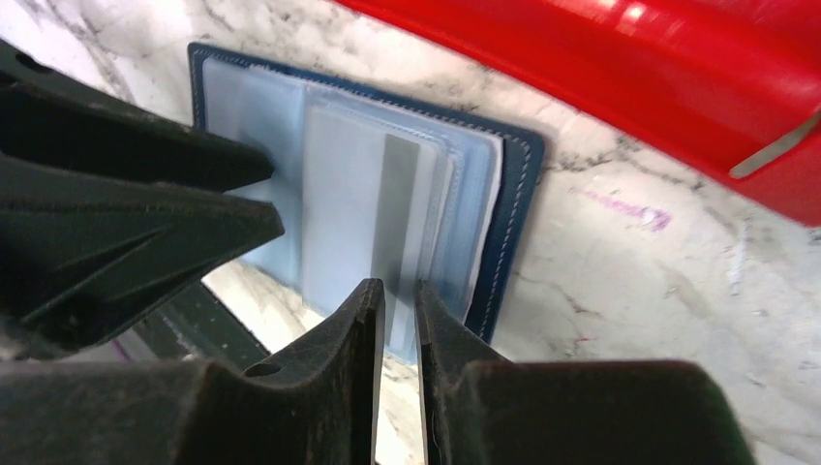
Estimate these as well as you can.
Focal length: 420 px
Is the dark grey strip @ x=400, y=157 at a distance of less than 2cm from the tips of the gripper fingers? Return JSON.
=> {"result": false}
